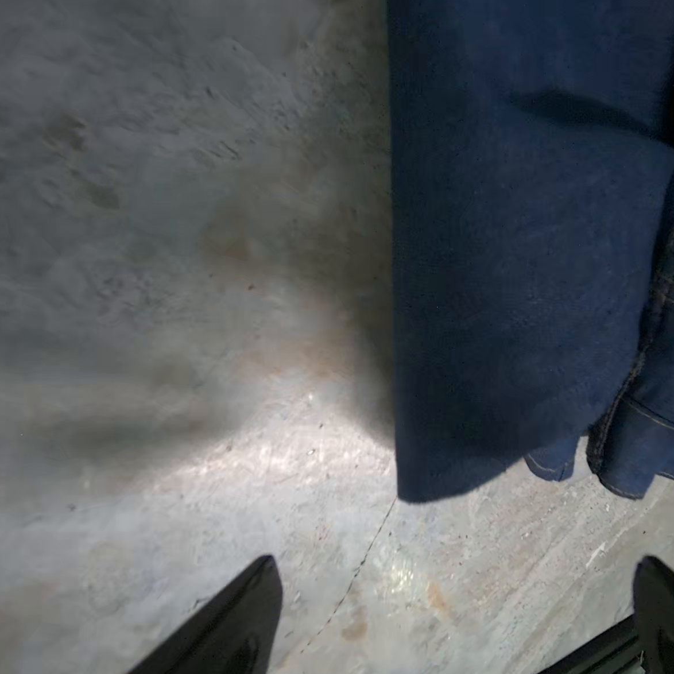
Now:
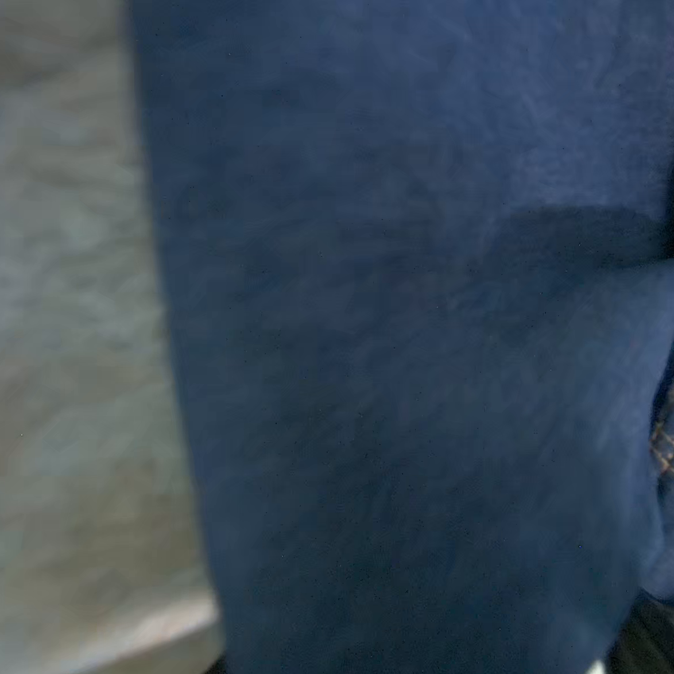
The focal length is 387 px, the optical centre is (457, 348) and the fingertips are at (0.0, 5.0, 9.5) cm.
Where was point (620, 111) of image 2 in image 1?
[620, 43]
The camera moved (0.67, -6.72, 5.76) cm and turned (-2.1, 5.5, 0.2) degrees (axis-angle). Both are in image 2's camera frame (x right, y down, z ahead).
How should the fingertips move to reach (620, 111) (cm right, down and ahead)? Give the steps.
Same point in image 1: (620, 43)
Lens distortion: small, but non-square pixels can throw off triangulation
Depth: about 8.4 cm
Right of the camera: about 3.5 cm
Down from the camera: about -4.8 cm
From the fingertips = (right, down, depth) - fingertips = (3.5, -4.8, 8.4) - (0.0, 5.0, 9.5) = (3.5, -9.8, -1.1) cm
If I closed now, would that point be between the fingertips? no
